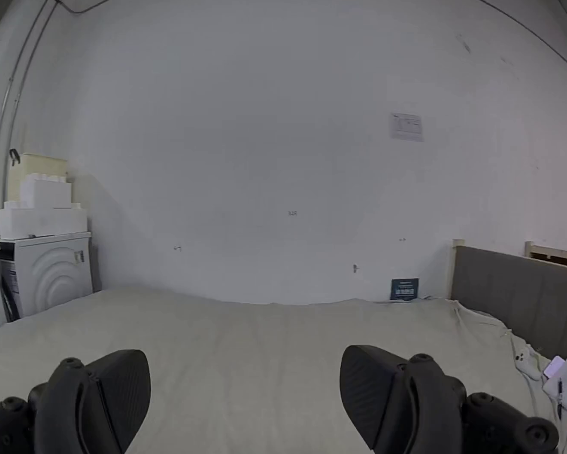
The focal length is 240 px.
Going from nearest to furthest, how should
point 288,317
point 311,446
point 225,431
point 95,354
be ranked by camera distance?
point 311,446
point 225,431
point 95,354
point 288,317

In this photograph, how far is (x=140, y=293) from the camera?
3.801 ft

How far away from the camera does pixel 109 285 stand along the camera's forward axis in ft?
4.30

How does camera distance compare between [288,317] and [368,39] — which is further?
[368,39]

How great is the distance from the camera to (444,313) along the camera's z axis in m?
0.93

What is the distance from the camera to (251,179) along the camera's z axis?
4.185 feet

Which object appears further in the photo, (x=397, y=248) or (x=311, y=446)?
(x=397, y=248)

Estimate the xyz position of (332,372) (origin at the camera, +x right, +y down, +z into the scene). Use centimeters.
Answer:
(15.0, 40.3, 60.1)

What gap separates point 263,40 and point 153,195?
46.68 inches

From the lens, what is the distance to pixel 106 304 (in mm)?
918

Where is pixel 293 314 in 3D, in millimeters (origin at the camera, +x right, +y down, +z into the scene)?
(51, 387, 1049)

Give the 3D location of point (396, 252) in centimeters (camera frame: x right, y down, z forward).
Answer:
(62.8, 13.2, 126.8)

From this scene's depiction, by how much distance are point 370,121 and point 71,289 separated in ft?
6.43

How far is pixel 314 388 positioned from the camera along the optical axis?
52.9 cm

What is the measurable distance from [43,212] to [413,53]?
243.7 cm

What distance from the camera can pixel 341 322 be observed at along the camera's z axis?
95.4 centimetres

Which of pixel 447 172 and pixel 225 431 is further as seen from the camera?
pixel 447 172

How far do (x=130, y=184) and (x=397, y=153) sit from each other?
158.7 cm

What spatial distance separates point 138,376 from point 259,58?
1600mm

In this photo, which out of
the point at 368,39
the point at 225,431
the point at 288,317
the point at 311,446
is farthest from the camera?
the point at 368,39

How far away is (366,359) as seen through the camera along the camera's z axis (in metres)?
0.09

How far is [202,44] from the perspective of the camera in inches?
49.22

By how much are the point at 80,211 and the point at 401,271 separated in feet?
6.43
